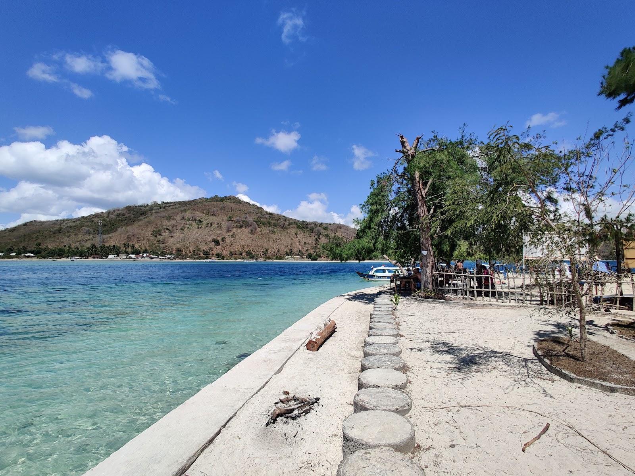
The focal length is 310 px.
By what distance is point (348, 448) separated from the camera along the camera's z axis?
2826mm

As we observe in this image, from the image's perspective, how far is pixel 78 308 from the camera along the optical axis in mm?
15469

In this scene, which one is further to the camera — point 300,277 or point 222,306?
point 300,277

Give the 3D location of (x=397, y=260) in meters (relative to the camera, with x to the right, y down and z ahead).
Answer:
(4.03, 1.14, 15.60)

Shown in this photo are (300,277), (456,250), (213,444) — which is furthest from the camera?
(300,277)

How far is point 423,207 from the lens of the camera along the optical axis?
537 inches

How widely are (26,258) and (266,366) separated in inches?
3955

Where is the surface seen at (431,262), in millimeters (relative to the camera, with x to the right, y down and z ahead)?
(5047, 1080, 13609)

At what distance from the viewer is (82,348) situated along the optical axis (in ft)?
28.2

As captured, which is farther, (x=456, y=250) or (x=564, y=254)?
(x=456, y=250)

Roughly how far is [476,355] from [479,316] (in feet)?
14.3

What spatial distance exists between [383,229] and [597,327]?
833 cm

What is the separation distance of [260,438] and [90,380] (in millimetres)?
4930

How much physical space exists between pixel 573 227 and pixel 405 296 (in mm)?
10970

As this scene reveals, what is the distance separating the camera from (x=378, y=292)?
17641 mm

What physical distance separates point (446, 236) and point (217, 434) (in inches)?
496

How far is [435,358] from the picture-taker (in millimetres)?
5887

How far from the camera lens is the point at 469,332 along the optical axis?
25.4ft

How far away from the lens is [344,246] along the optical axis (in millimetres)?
14453

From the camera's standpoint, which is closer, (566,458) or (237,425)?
(566,458)

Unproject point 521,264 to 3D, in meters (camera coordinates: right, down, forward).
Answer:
(4.79, 0.63, 7.23)

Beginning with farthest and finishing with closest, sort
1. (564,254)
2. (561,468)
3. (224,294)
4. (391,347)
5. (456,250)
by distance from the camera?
(224,294)
(456,250)
(391,347)
(564,254)
(561,468)

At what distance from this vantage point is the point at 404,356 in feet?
20.0
